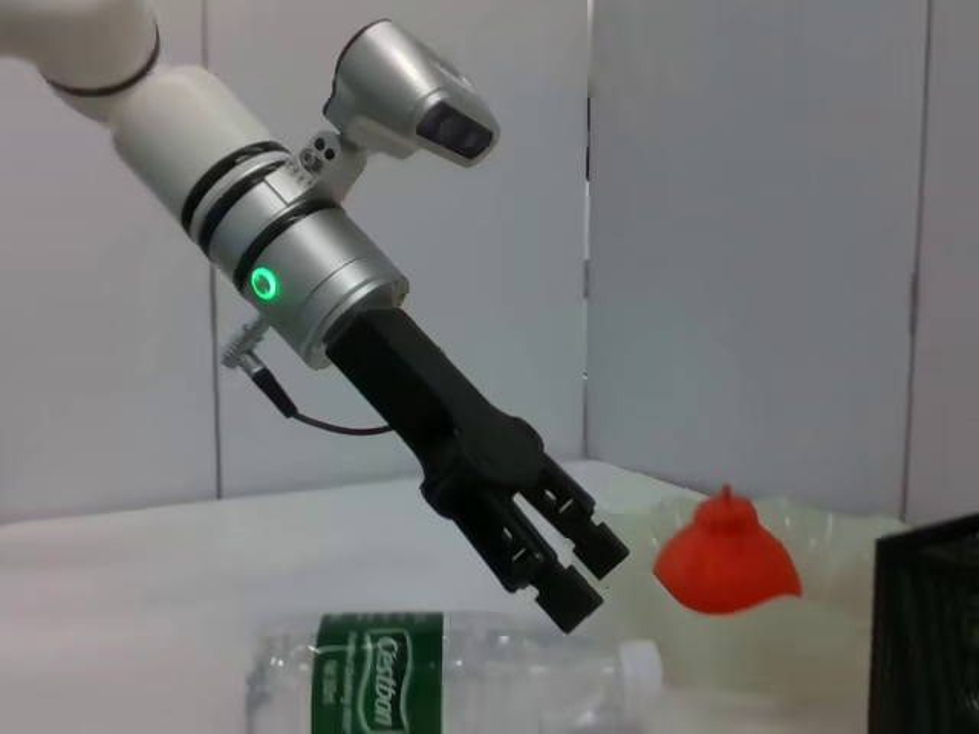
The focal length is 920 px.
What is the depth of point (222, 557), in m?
0.70
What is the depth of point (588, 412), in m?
1.06
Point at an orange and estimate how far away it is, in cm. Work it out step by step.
Location: (728, 558)
Endpoints: (678, 602), (770, 533)
Size in the image = sqrt((770 - 678)**2 + (602 - 533)**2) = 115 px
Actual size ~ 6.8 cm
Depth = focal length * actual size / size in the image = 920 * 6.8 / 115 = 54.4 cm
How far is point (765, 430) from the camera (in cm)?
83.4
